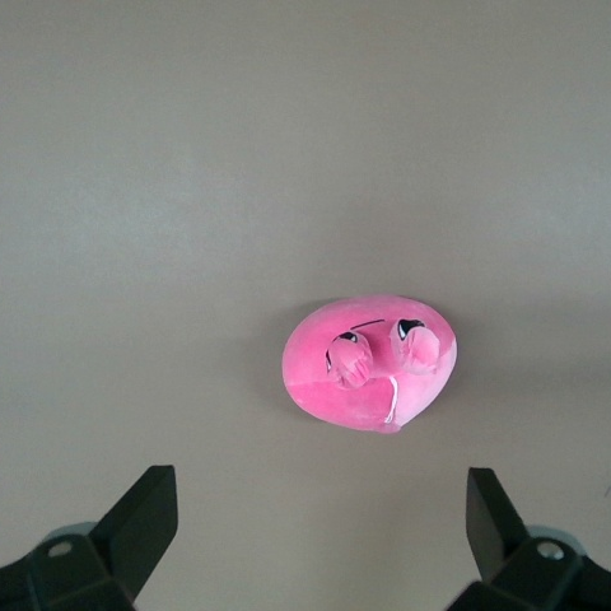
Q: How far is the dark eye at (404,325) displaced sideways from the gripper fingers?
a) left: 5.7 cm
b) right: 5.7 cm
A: b)
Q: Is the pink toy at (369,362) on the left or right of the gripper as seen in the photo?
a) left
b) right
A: b)
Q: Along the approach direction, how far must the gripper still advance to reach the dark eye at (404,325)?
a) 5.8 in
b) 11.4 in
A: b)
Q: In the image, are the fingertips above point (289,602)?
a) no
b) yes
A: b)
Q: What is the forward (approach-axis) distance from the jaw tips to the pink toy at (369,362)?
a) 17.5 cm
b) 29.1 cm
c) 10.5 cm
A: b)
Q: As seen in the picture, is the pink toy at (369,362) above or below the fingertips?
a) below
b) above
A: b)
